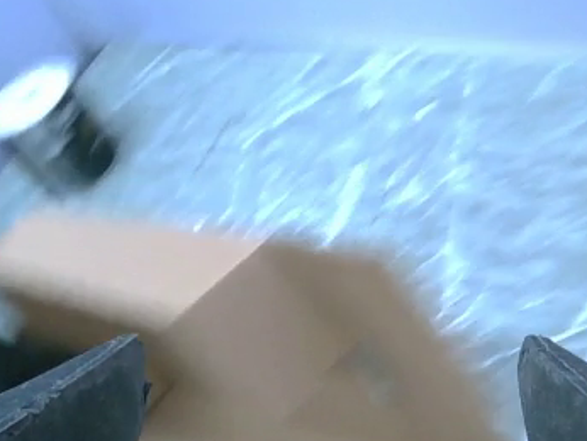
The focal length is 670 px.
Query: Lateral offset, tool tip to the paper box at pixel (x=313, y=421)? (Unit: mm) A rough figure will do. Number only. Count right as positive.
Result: -21
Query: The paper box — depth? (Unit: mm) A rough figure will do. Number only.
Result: 409
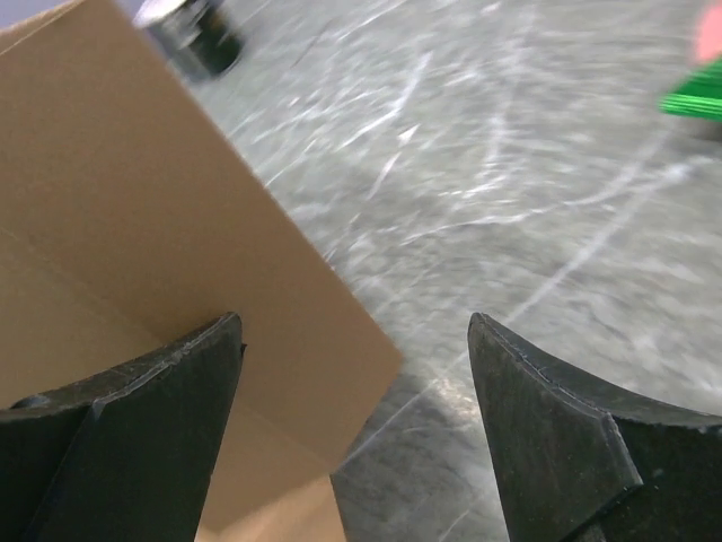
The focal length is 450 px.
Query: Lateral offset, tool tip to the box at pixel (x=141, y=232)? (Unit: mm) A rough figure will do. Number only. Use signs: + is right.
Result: -63
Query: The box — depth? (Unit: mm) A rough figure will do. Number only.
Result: 131
